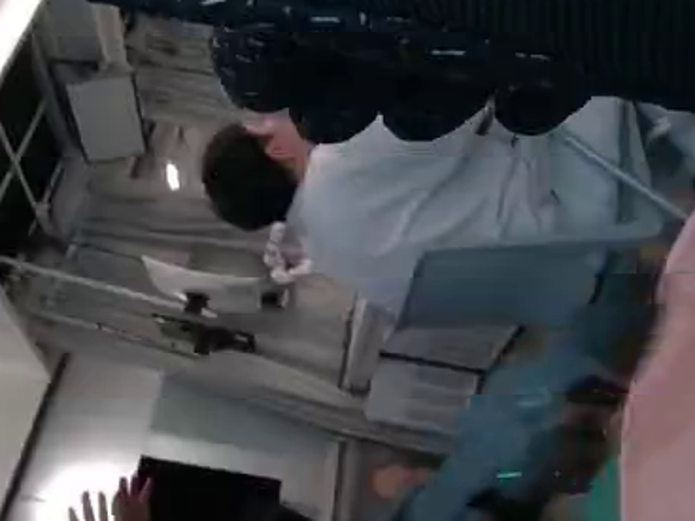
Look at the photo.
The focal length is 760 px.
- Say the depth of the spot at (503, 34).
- 0.075 m.
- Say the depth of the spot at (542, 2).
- 0.072 m.
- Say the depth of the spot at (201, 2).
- 0.083 m.
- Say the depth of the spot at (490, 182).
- 1.191 m.
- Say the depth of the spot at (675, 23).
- 0.069 m.
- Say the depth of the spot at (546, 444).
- 0.210 m.
